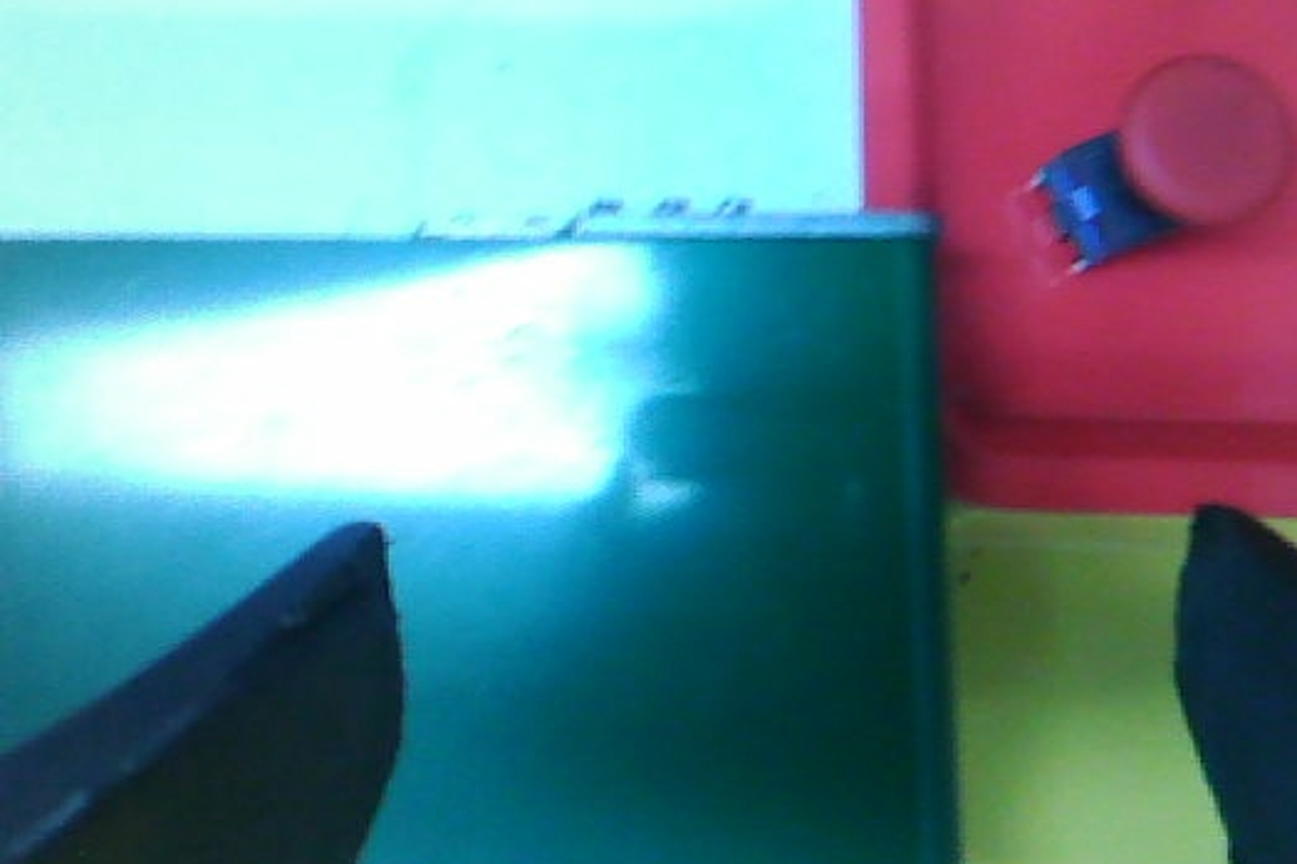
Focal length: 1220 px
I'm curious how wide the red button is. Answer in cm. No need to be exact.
4 centimeters.
